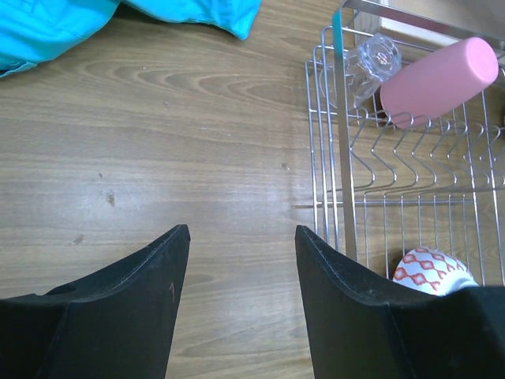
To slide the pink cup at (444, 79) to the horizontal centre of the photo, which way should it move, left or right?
left

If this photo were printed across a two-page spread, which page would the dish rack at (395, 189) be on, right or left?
right

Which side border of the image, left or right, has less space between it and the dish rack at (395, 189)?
right

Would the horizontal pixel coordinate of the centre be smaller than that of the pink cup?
yes

